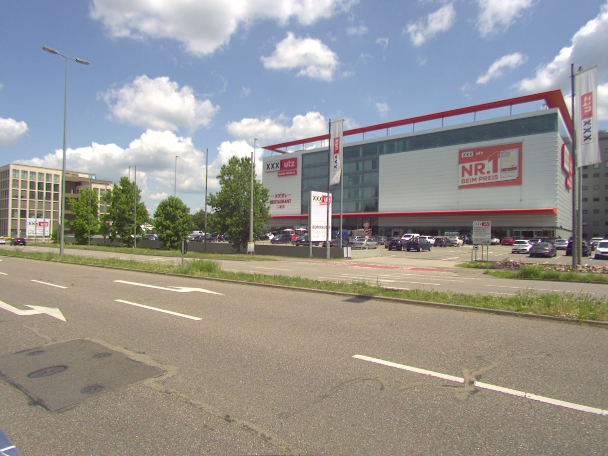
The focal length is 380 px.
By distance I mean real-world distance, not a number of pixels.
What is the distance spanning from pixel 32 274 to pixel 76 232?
5772cm

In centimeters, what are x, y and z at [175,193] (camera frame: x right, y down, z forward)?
(-2000, -519, 5756)

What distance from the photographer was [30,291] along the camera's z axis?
379 inches

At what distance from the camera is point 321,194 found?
3378 centimetres

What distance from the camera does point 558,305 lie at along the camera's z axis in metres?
6.97

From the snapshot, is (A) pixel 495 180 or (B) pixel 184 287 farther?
(A) pixel 495 180

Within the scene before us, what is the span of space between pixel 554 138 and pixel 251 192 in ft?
210

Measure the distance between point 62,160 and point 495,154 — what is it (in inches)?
3073

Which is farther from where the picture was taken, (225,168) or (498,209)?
(498,209)

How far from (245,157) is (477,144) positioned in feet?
196

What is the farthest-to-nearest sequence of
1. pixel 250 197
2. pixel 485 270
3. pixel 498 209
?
pixel 498 209 > pixel 250 197 > pixel 485 270

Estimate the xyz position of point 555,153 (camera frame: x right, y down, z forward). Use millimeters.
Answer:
(45715, -13251, 72753)

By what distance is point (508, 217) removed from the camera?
3030 inches

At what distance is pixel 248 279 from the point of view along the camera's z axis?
432 inches

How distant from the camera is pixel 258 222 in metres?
37.9

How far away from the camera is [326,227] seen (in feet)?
103

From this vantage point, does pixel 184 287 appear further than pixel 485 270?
No

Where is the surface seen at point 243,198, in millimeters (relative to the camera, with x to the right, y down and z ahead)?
(-6067, -2869, 37158)

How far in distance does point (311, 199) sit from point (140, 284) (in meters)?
22.7

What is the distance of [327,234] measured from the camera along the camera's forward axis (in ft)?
102

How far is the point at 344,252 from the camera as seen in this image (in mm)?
37962

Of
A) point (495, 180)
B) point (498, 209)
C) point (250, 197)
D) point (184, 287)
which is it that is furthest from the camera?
point (495, 180)

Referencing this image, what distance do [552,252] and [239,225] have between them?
29804 millimetres
